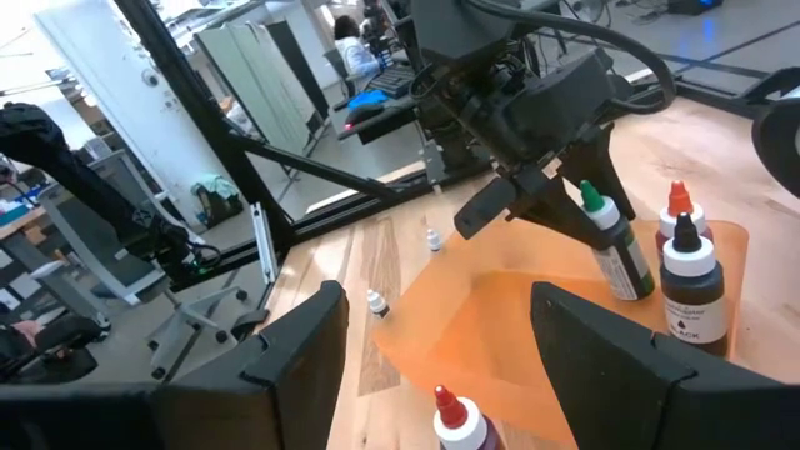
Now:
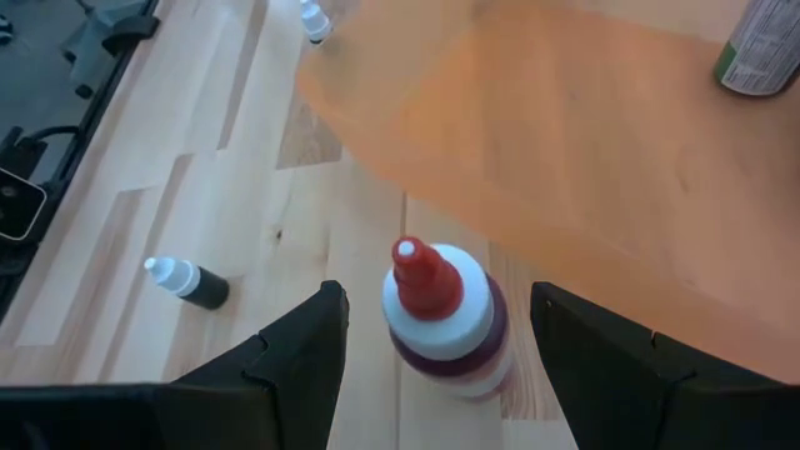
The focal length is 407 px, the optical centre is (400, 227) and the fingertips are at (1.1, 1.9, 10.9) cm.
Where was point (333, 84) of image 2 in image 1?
[392, 335]
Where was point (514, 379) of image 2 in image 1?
out of view
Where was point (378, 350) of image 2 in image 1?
out of view
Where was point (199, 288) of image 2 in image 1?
out of view
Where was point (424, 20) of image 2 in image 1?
[442, 294]
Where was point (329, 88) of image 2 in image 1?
[390, 338]
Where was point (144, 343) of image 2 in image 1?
out of view
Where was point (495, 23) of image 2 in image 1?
[486, 288]
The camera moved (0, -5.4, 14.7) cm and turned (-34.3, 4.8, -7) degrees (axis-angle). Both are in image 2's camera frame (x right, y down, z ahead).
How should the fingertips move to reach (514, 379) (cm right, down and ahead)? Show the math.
In image 1: out of view, so can't triangulate
Estimated depth ≈ 17.3 cm
Right of the camera = (x − centre x) × depth / focal length = (514 − 400) × 17.3 / 407 = 4.8 cm
Down from the camera = (y − centre y) × depth / focal length = (379 − 227) × 17.3 / 407 = 6.5 cm
From the fingertips = (right, down, depth) − fingertips = (4.8, 6.5, 17.3) − (1.1, 1.9, 10.9) = (3.7, 4.6, 6.4) cm
Is that point where the fingertips would close? no
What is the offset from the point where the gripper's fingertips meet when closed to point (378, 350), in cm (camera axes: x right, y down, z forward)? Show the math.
In image 1: out of view, so can't triangulate
Estimated depth ≈ 19.3 cm
Right of the camera = (x − centre x) × depth / focal length = (378 − 400) × 19.3 / 407 = -1.0 cm
Down from the camera = (y − centre y) × depth / focal length = (350 − 227) × 19.3 / 407 = 5.8 cm
From the fingertips = (right, down, depth) − fingertips = (-1.0, 5.8, 19.3) − (1.1, 1.9, 10.9) = (-2.1, 3.9, 8.4) cm
Is that point where the fingertips would close? no
